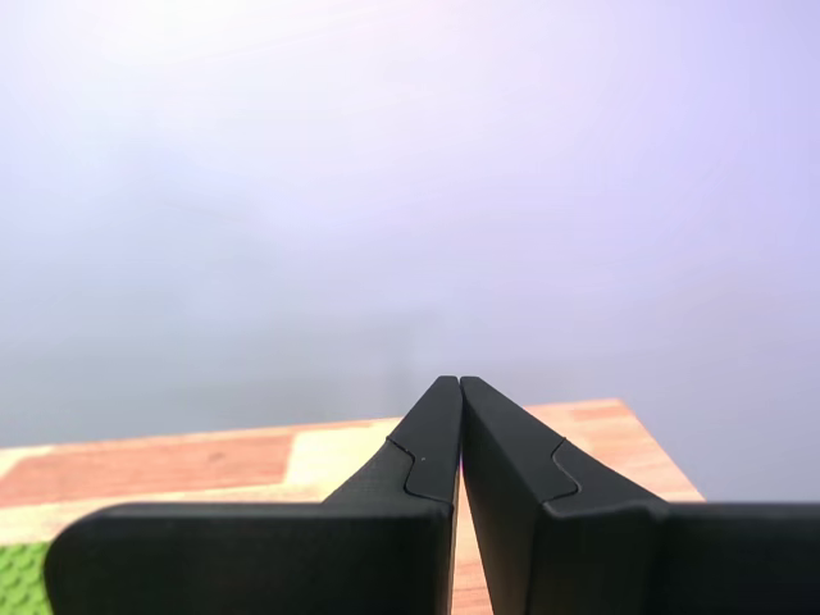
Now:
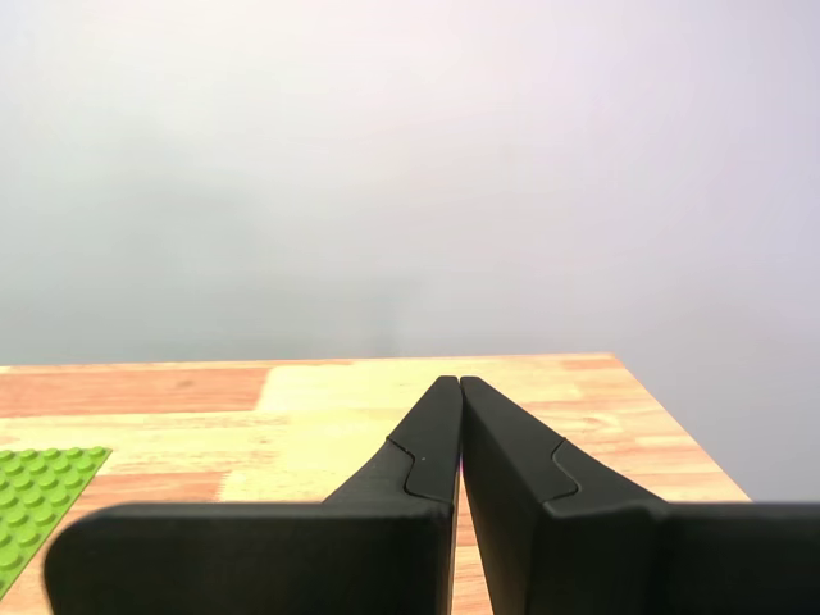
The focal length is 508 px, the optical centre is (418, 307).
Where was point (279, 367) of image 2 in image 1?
[303, 432]
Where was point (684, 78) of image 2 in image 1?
[679, 105]
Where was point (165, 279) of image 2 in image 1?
[187, 330]
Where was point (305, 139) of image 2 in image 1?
[313, 189]
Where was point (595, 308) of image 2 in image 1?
[605, 330]
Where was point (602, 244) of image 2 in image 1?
[609, 268]
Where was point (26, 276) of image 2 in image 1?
[56, 335]
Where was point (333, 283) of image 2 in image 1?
[348, 323]
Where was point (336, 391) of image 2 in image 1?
[358, 457]
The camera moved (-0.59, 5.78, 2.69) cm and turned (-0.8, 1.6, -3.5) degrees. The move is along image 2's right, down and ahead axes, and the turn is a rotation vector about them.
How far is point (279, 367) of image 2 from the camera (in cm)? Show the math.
Same point in image 1: (303, 432)
Lens distortion: small
With the camera's turn undone = (303, 432) rotated by (0.8, -1.6, 3.5) degrees = (281, 418)
Disparity in y = 418 - 367 = 51 px
Pixels from centre = 418 - 307 = 111 px
Depth = (focal length * move down - pixels from centre * move ahead) / disparity = (508 * 5.78 - 111 * 2.69) / 51 = (2936.24 - 298.59) / 51 = 2637.65 / 51 = 51.7 cm
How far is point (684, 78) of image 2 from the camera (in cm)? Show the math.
Same point in image 1: (679, 105)
Lens distortion: small
With the camera's turn undone = (679, 105) rotated by (0.8, -1.6, 3.5) degrees = (675, 115)
Disparity in y = 115 - 78 = 37 px
Pixels from centre = 115 - 307 = -192 px
Depth = (focal length * move down - pixels from centre * move ahead) / disparity = (508 * 5.78 - (-192) * 2.69) / 37 = (2936.24 - (-516.48)) / 37 = 3452.72 / 37 = 93.3 cm
